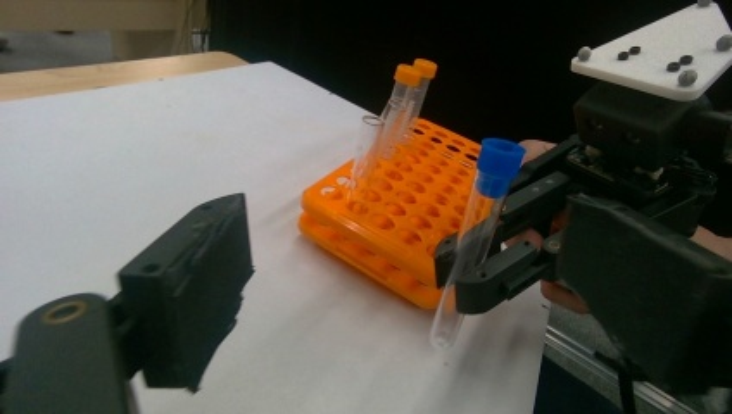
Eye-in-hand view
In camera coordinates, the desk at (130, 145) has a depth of 33.9 centimeters.
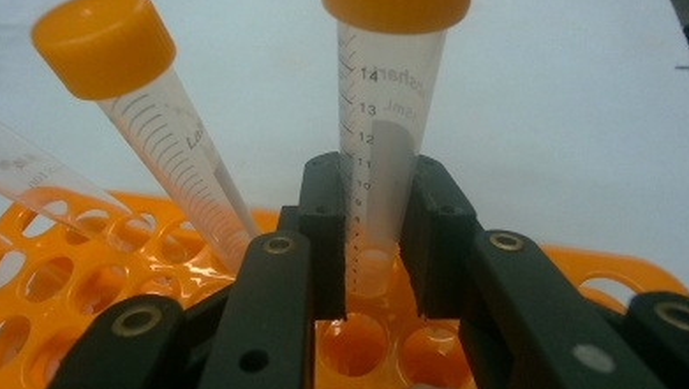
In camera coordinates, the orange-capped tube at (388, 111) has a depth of 6.5 centimeters.
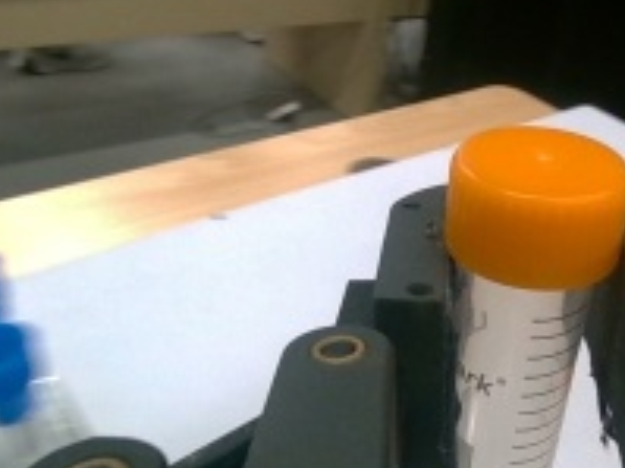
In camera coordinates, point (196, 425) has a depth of 30.1 centimeters.
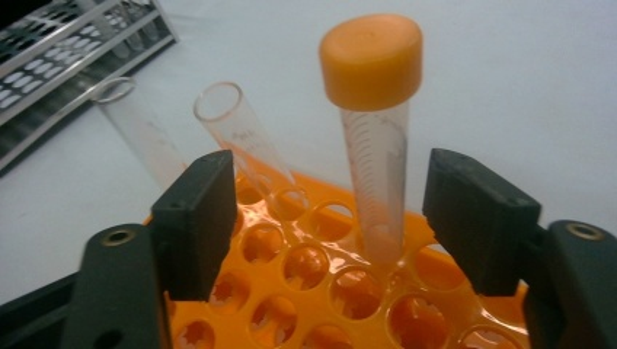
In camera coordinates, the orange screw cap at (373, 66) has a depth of 6.0 centimeters.
